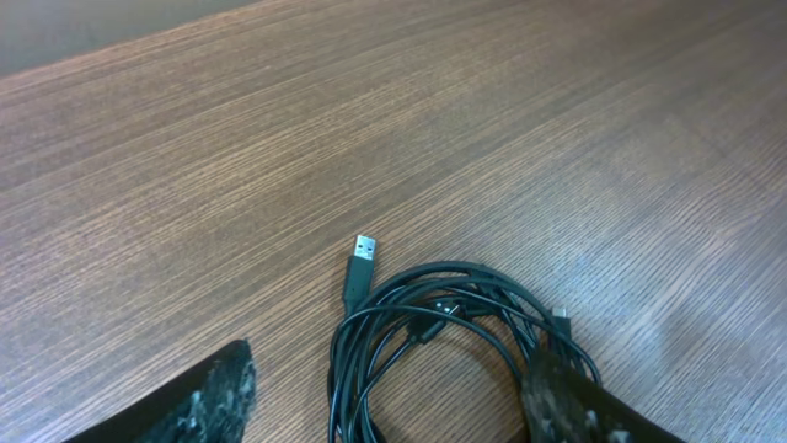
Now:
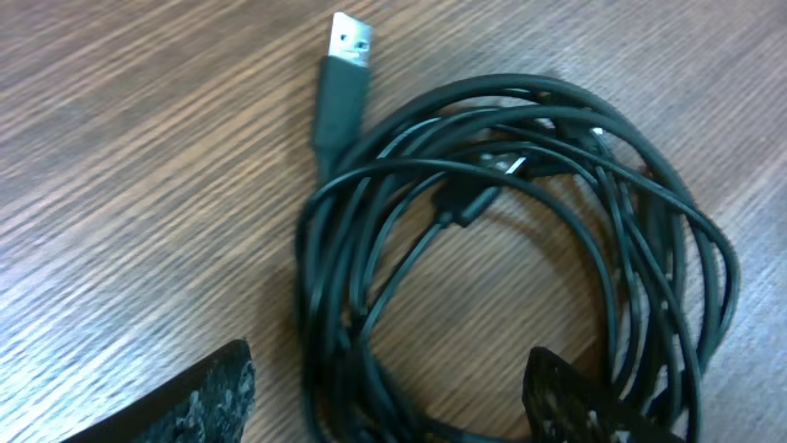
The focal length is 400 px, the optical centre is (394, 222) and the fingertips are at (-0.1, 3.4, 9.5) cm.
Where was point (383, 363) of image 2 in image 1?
[377, 426]
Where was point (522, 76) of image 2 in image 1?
[455, 262]
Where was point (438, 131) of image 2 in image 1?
[408, 290]
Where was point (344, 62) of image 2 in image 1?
[361, 257]
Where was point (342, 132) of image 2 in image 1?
[359, 292]
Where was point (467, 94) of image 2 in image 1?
[427, 271]
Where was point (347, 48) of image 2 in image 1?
[362, 251]
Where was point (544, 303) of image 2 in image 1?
[484, 398]
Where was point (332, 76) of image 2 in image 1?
[354, 265]
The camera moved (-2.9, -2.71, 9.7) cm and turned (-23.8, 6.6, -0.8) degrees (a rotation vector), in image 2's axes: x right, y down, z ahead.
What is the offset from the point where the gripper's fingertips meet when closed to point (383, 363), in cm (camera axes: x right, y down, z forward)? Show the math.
In image 1: (377, 426)
Lens distortion: small
Without the rotation = (377, 426) rotated by (23.8, -6.6, 0.8) degrees = (333, 245)
Shift in y = 245 − 363 = -118 px
Pixels from centre = 245 − 222 = 23 px
Depth = (focal length × move down − pixels from centre × move ahead) ÷ shift = (400 × (-2.71) − 23 × 9.7) ÷ (-118) = (-1084 − 223.1) ÷ (-118) = -1307.1 ÷ (-118) = 11.1 cm
Right of the camera = (x − centre x) × depth ÷ focal length = (383 − 394) × 11.1 ÷ 400 = -0.3 cm
Down from the camera = (y − centre y) × depth ÷ focal length = (363 − 222) × 11.1 ÷ 400 = 3.9 cm
From the fingertips = (right, down, depth) − fingertips = (-0.3, 3.9, 11.1) − (-0.1, 3.4, 9.5) = (-0.2, 0.5, 1.6) cm
Between the fingers? maybe
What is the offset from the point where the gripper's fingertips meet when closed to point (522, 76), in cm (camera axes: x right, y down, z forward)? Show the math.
In image 1: (455, 262)
Lens distortion: small
Without the rotation = (455, 262) rotated by (23.8, -6.6, 0.8) degrees = (410, 92)
Shift in x = 410 − 522 = -112 px
Pixels from centre = 410 − 394 = 16 px
Depth = (focal length × move right − pixels from centre × move ahead) ÷ shift = (400 × (-2.9) − 16 × 9.7) ÷ (-112) = (-1160 − 155.2) ÷ (-112) = -1315.2 ÷ (-112) = 11.7 cm
Right of the camera = (x − centre x) × depth ÷ focal length = (522 − 394) × 11.7 ÷ 400 = 3.7 cm
Down from the camera = (y − centre y) × depth ÷ focal length = (76 − 222) × 11.7 ÷ 400 = -4.3 cm
From the fingertips = (right, down, depth) − fingertips = (3.7, -4.3, 11.7) − (-0.1, 3.4, 9.5) = (3.8, -7.7, 2.2) cm
Between the fingers? no
